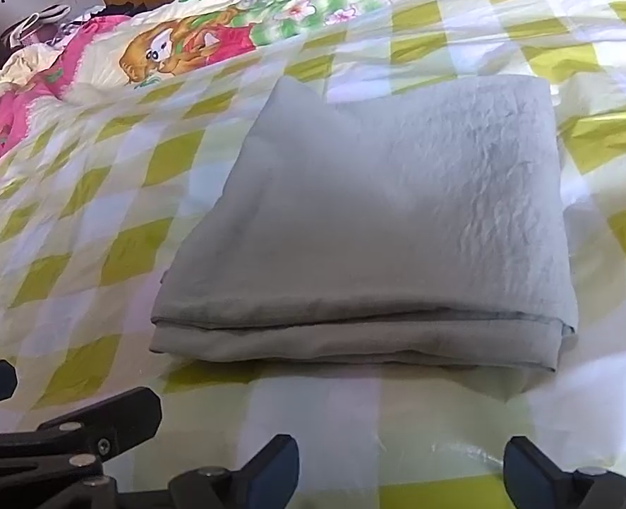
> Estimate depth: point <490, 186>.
Somewhere near 9.7 inches.
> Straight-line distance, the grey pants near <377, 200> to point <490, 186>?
It comes to 2.5 inches.
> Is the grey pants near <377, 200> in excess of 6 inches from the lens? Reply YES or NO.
YES
